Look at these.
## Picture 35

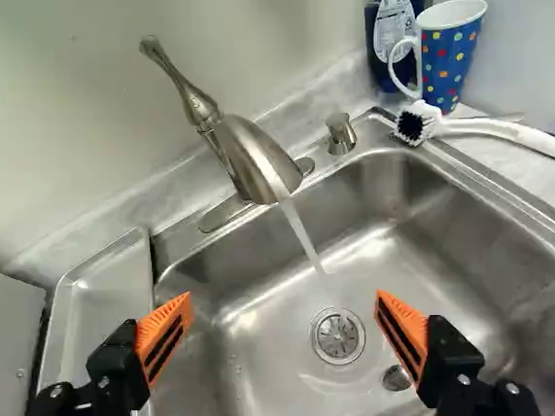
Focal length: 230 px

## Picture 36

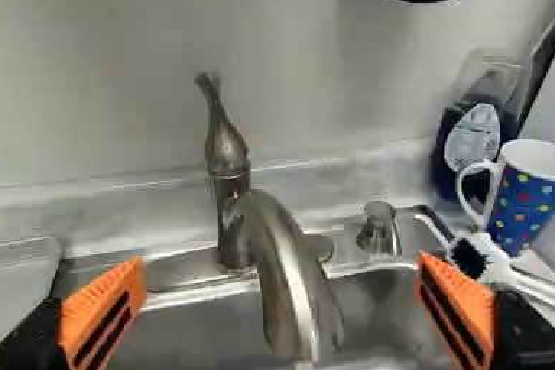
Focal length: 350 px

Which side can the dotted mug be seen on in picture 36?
Right.
